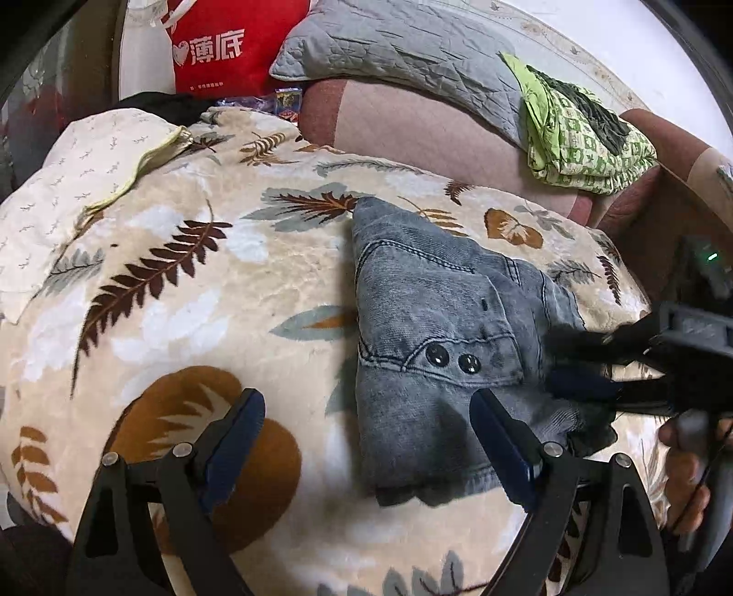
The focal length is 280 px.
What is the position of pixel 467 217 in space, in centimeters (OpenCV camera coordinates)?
(15.4, -14.7, 38.7)

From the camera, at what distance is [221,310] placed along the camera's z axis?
191 millimetres

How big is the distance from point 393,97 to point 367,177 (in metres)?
0.262

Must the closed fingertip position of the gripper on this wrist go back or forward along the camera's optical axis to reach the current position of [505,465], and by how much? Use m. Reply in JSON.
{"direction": "back", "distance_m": 0.060}

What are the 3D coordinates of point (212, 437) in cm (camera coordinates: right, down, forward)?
(-4.9, 4.0, 7.5)

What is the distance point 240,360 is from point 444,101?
0.627 m

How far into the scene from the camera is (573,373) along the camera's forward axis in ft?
0.414

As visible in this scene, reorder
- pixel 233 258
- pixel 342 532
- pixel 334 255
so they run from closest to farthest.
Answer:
pixel 342 532
pixel 233 258
pixel 334 255

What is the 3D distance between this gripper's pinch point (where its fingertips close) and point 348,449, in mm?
45

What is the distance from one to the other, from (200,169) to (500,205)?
51.6 centimetres

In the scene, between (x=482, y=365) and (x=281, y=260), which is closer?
(x=482, y=365)

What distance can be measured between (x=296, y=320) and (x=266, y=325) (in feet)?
0.072

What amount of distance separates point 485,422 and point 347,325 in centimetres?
13.4

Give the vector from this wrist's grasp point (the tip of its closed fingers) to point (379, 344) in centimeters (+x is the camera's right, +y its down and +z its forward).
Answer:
(0.8, -1.9, 1.7)

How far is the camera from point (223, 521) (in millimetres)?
101

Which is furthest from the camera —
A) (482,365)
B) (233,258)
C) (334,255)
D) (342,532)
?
(334,255)

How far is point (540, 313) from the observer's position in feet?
0.656

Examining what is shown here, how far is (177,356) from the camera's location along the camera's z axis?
0.515 ft

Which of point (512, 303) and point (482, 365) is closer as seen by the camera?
point (482, 365)

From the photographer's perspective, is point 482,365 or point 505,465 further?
point 482,365

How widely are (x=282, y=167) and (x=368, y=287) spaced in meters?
0.325

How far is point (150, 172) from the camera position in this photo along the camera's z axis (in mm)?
317

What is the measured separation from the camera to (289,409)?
0.511ft

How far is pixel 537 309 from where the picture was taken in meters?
0.201

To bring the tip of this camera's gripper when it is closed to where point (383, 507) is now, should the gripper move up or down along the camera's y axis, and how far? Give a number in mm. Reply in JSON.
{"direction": "down", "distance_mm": 70}

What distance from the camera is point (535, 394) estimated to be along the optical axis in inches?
5.41

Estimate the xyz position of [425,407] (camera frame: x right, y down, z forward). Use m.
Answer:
(0.029, 0.044, 0.127)
